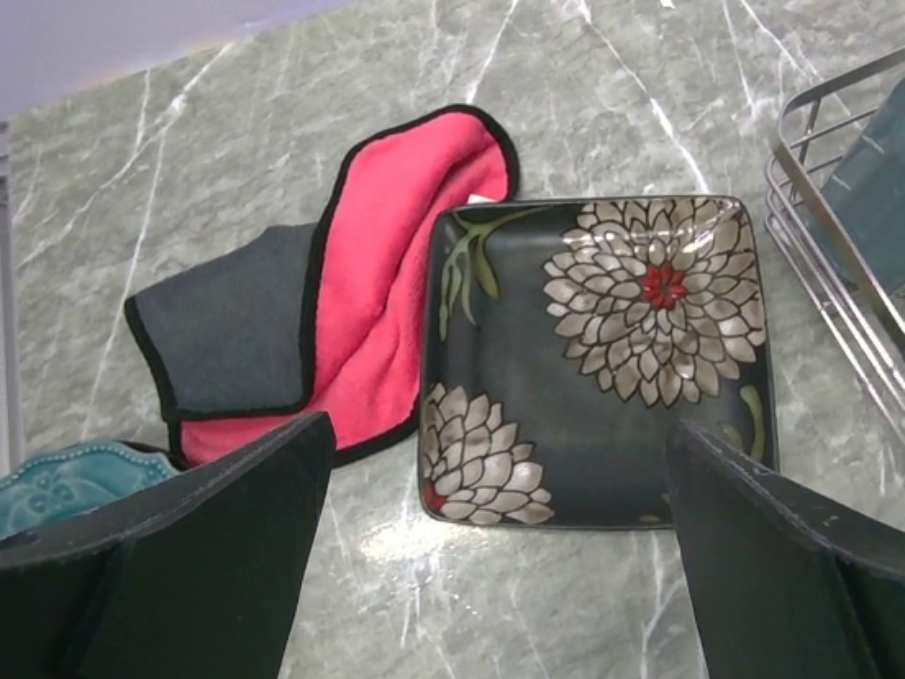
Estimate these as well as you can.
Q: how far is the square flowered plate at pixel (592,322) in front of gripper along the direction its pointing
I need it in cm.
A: 18 centimetres
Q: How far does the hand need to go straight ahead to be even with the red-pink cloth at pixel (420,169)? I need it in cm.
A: 26 centimetres
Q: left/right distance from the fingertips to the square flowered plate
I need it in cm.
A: 5 centimetres right
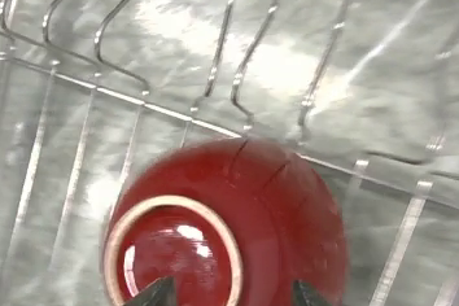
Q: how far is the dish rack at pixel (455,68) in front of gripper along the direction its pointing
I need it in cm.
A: 14 centimetres
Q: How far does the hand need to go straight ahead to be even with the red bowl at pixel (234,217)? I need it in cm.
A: 4 centimetres
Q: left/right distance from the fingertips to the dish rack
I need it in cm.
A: 11 centimetres right
